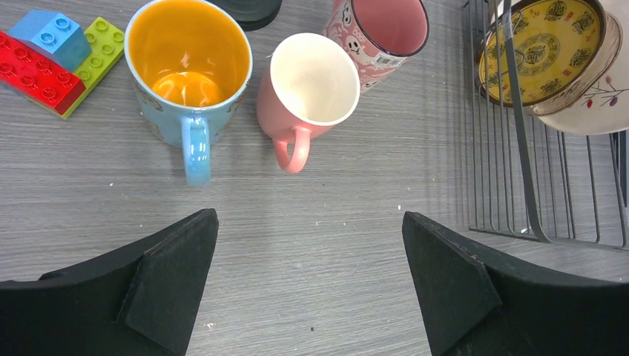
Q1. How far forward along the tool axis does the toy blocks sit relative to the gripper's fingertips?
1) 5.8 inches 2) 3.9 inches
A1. 1)

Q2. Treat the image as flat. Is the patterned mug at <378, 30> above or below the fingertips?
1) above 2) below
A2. 1)

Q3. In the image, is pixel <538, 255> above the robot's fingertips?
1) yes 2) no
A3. 2)

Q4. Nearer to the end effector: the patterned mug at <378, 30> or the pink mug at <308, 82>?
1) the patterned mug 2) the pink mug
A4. 2)

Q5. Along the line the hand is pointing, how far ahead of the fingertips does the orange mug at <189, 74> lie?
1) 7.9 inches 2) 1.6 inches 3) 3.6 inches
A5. 1)

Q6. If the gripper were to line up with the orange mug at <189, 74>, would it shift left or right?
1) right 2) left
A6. 2)

